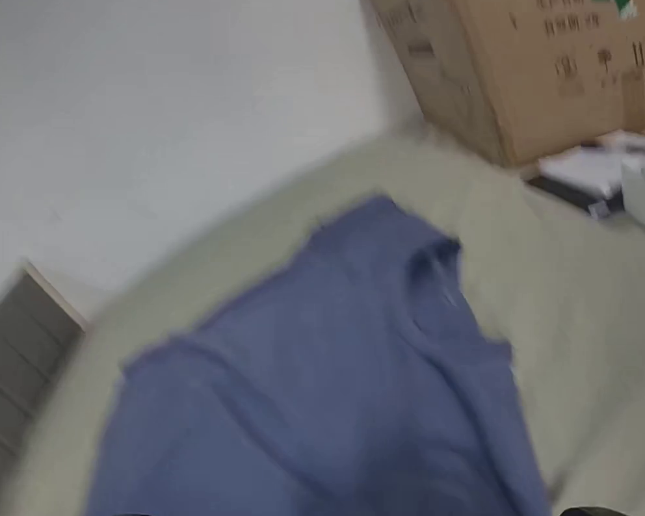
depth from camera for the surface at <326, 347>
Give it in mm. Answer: 404 millimetres
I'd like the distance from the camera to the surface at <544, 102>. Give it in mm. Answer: 489 millimetres
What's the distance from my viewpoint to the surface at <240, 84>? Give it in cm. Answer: 103.0 centimetres
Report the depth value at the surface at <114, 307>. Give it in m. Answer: 1.277 metres
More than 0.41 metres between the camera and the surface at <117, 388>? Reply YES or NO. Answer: YES
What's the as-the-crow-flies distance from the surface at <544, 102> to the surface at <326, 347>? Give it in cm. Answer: 49.8 centimetres
